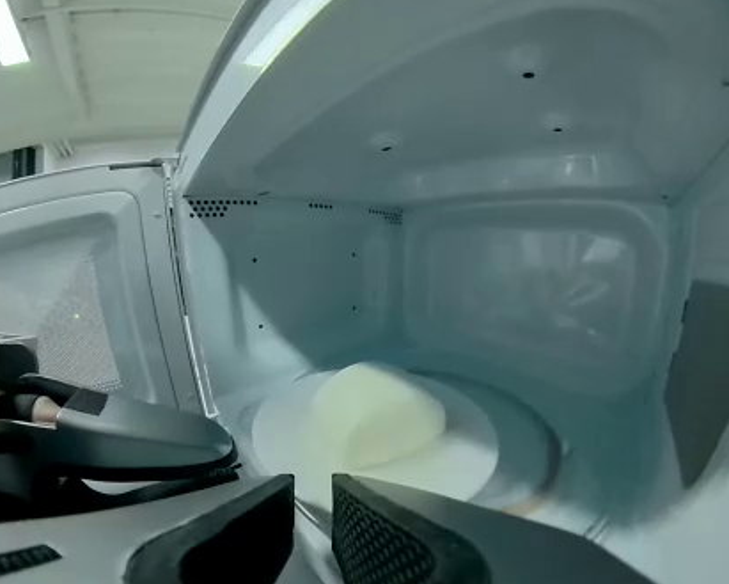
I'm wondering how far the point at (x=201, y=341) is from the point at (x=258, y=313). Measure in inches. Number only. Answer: 2.2
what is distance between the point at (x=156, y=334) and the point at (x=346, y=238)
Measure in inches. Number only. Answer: 8.1
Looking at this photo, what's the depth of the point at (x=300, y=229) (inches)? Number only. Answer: 9.7
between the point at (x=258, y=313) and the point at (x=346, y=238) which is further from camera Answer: point at (x=346, y=238)
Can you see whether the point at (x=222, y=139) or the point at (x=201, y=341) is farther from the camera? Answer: point at (x=201, y=341)
